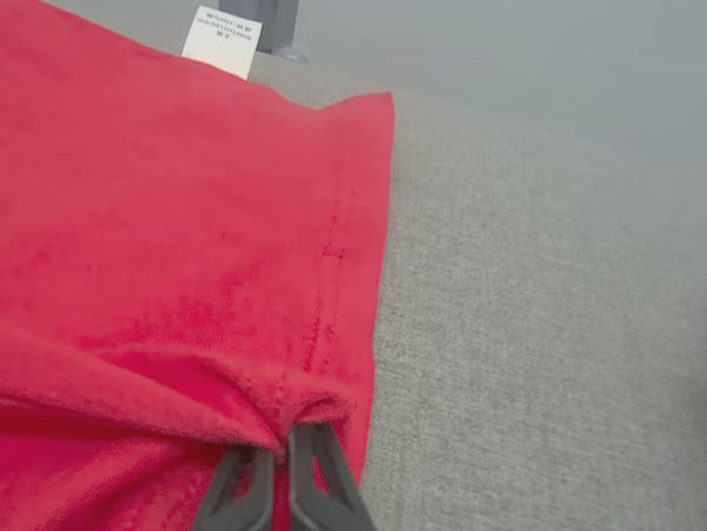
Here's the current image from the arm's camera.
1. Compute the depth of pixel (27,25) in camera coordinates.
~20.1 cm
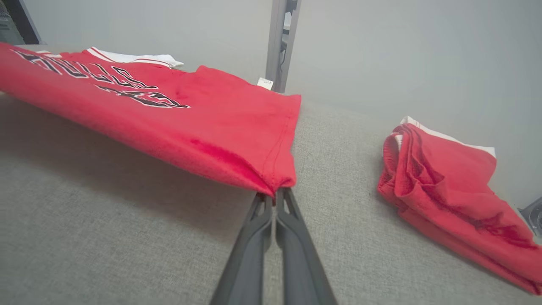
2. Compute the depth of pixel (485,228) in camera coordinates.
~18.0 cm
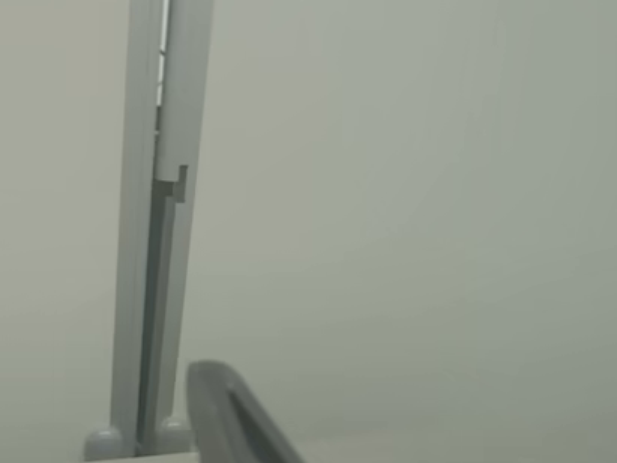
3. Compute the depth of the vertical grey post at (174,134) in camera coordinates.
~67.8 cm
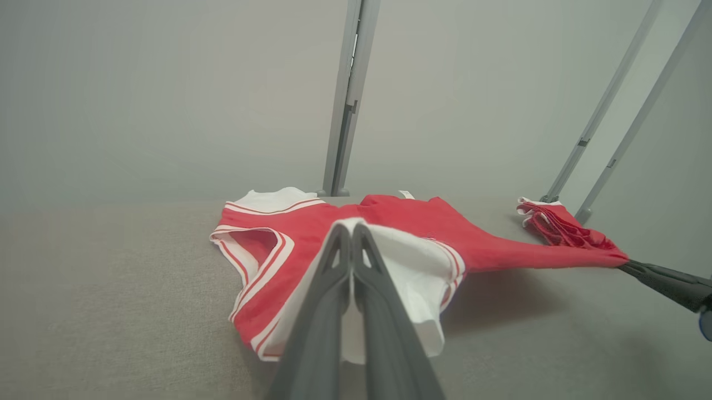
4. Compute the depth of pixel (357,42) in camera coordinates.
~63.8 cm
